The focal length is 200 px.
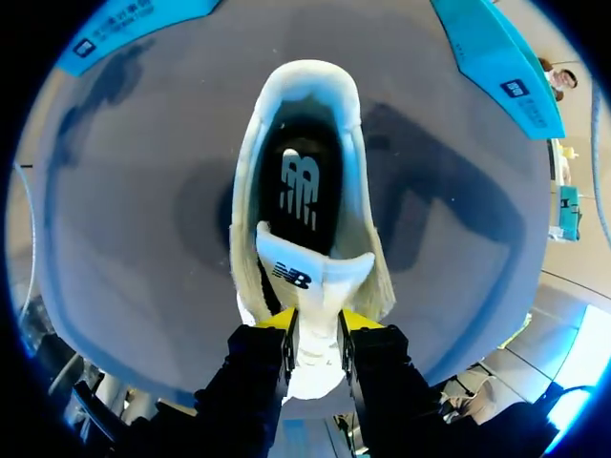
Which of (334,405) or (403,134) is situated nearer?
(403,134)

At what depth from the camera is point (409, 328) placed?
24.6 centimetres

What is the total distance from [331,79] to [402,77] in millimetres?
204

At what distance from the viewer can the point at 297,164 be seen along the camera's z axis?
0.139 metres

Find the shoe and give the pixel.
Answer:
(254,191)

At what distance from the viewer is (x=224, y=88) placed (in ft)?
0.491

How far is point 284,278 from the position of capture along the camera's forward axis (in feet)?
0.309

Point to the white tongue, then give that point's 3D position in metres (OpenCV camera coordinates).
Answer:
(311, 277), at (-0.003, 0.020, 0.091)

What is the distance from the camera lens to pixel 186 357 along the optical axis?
18.9 centimetres

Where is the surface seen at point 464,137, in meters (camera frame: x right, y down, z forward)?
(0.215, -0.143, 0.214)

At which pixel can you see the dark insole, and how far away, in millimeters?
(297, 180), 143 millimeters

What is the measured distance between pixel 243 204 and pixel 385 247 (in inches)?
6.41

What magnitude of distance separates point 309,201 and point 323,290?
74 millimetres

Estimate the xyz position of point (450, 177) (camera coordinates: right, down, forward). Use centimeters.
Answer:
(17.3, -7.5, 21.8)

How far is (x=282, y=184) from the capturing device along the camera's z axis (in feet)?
0.469

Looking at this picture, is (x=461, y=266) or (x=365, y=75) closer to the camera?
(x=365, y=75)

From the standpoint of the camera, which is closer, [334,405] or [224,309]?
[224,309]

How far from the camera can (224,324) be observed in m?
0.192

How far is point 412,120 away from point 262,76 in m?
0.178

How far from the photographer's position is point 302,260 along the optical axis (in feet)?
0.290
